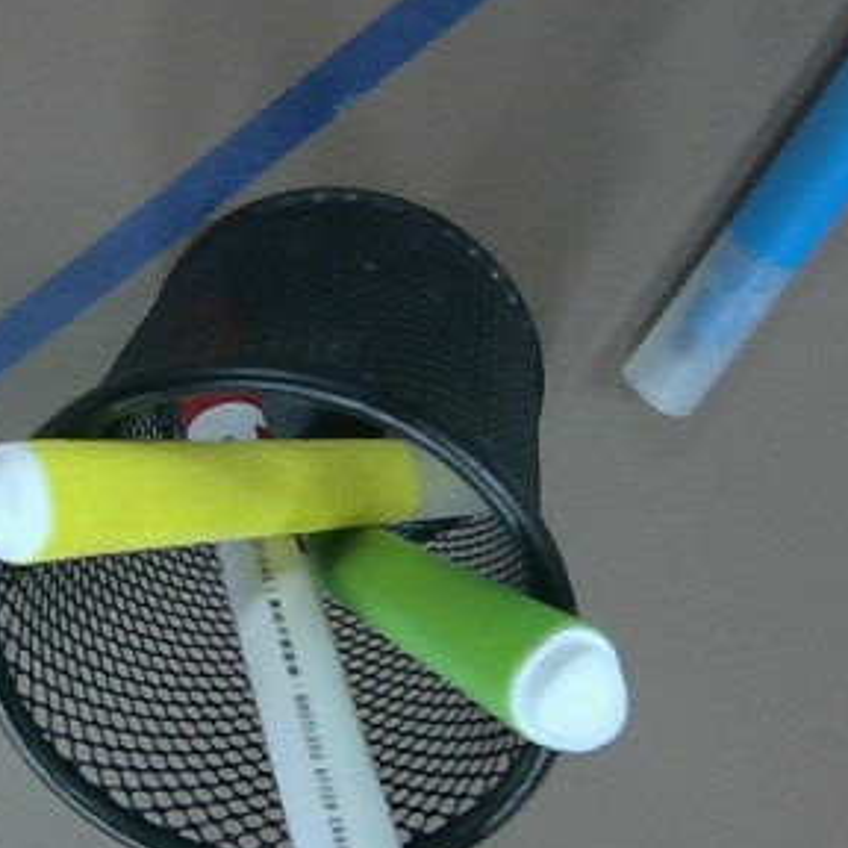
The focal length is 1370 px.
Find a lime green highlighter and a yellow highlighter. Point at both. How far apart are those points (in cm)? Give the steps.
Lime green highlighter: at (540, 666), depth ≈ 16.5 cm
Yellow highlighter: at (42, 502), depth ≈ 17.5 cm
Gap across the image ≈ 6.4 cm
Depth gap = 17.5 − 16.5 = 1.0 cm
Straight-line distance = √(gap across the image² + depth gap²) = √(6.4² + 1.0²) = 6.5 cm
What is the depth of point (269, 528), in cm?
20.9
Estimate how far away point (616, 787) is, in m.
0.310
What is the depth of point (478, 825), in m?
0.201
